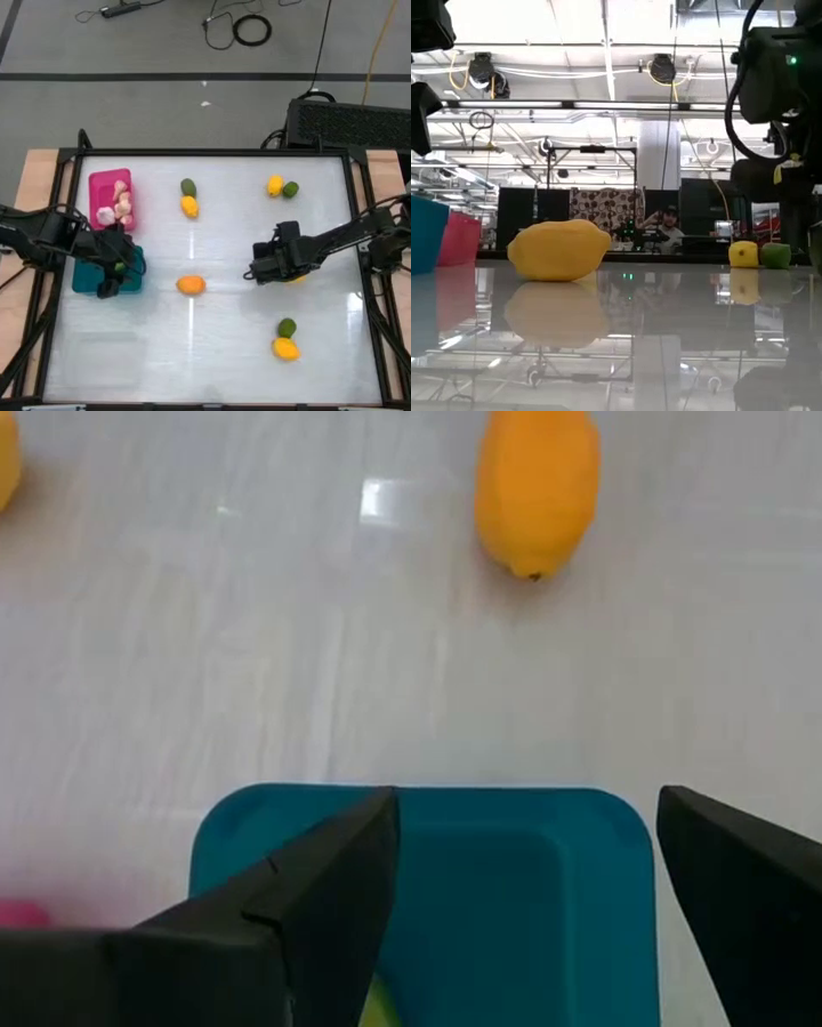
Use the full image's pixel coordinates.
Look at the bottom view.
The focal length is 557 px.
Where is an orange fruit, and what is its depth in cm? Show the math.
Position in the image: (537, 488)
Endpoints: (475, 495), (596, 495)
Span in the image = 596 − 475 = 121 px
Real span ≈ 4.6 cm
Distance from the camera = focal length × real span / span in the image = 557 × 4.6 / 121 = 21.2 cm
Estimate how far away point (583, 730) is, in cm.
23.2
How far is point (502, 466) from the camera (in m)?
0.200
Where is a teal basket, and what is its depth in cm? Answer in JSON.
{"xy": [509, 908], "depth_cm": 21.3}
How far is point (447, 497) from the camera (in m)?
0.247
